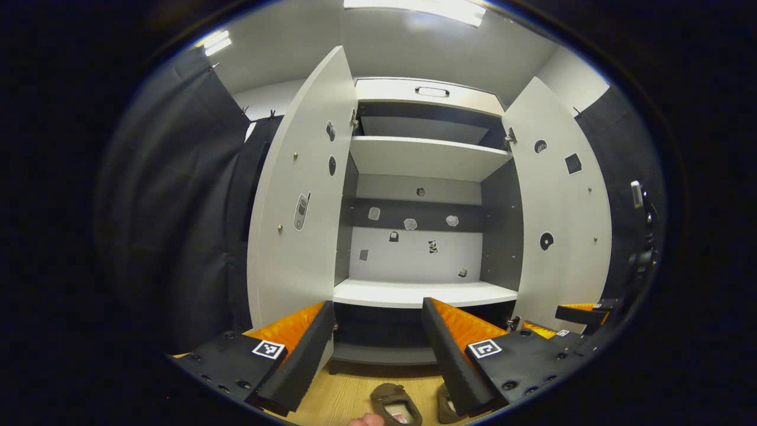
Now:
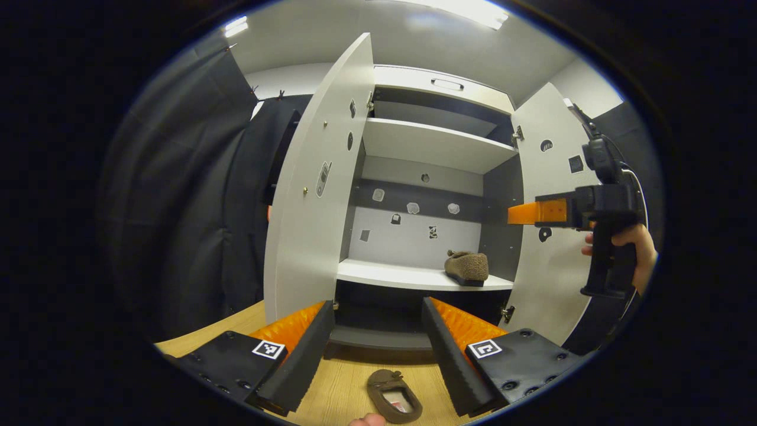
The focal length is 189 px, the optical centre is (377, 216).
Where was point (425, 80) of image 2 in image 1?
[409, 89]
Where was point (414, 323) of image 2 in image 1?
[417, 338]
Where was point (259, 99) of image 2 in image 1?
[251, 121]
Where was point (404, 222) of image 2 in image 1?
[403, 238]
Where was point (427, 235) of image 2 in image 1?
[427, 250]
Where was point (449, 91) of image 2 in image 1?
[434, 99]
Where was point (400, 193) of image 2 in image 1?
[396, 210]
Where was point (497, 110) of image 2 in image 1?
[486, 114]
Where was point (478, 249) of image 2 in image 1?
[481, 260]
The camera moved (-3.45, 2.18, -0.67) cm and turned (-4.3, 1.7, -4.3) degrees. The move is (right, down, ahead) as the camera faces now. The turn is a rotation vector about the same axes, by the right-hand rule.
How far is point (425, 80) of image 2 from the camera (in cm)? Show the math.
Match in image 1: (409, 89)
Lens distortion: too large to triangulate
Depth ≈ 47.2 cm
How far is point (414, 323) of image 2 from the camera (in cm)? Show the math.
Match in image 1: (417, 338)
Lens distortion: too large to triangulate
Depth ≈ 49.9 cm
